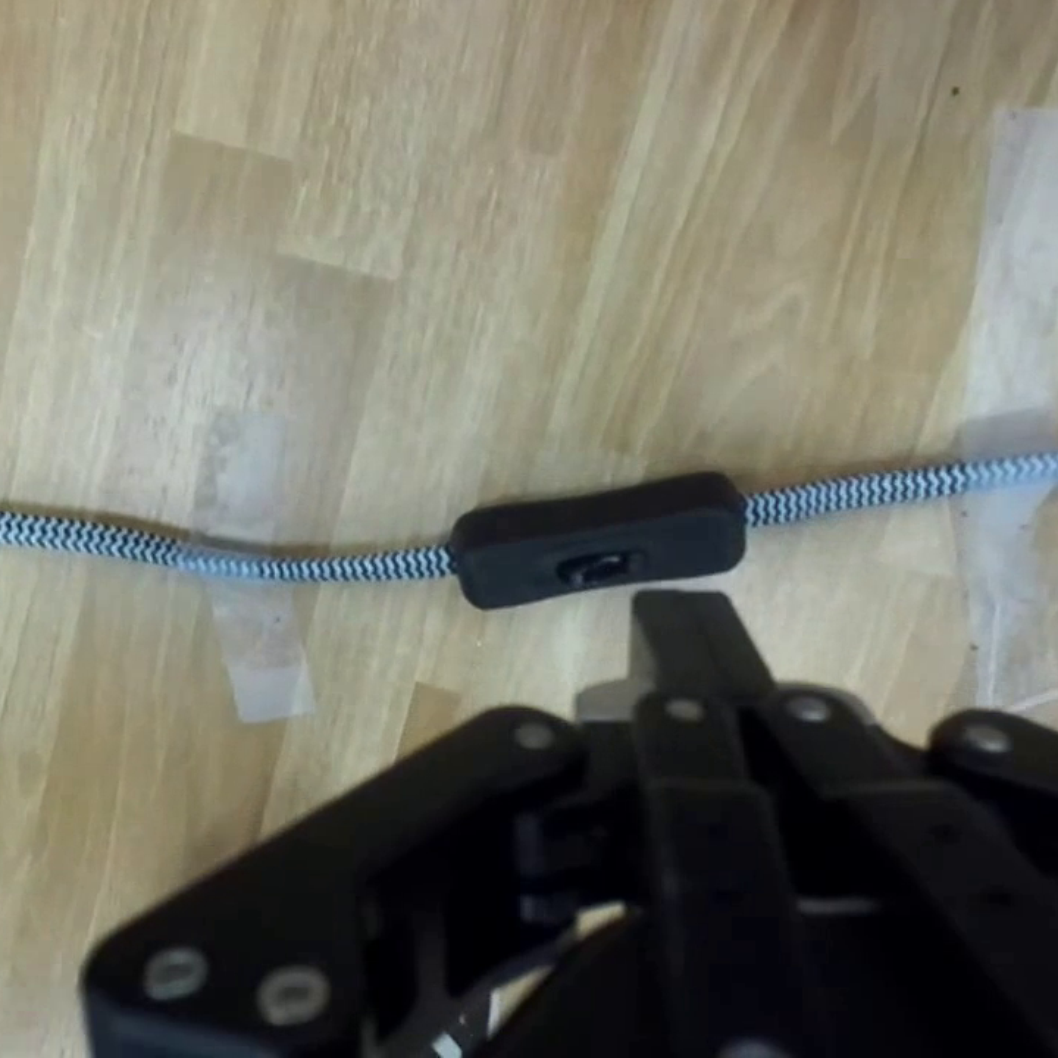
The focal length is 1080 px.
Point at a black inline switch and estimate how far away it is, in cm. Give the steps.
Position in the image: (656, 531)
Edges: (454, 564), (742, 517)
Size in pixels = √((742 − 454)² + (564 − 517)²) = 292 px
Real size ≈ 5.7 cm
Depth = focal length × real size ÷ size in pixels = 1080 × 5.7 ÷ 292 = 21.1 cm
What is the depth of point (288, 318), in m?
0.223
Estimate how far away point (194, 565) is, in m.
0.227
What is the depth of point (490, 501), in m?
0.228
